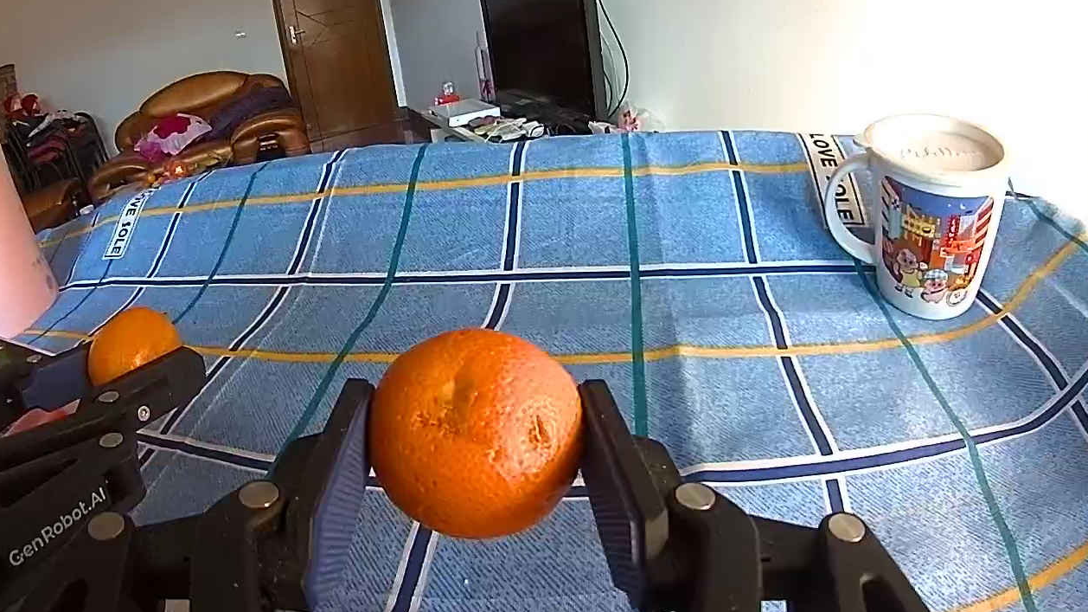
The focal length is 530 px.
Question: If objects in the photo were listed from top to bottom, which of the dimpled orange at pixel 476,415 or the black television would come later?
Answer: the dimpled orange

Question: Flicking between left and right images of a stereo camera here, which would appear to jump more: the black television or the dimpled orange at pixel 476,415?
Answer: the dimpled orange

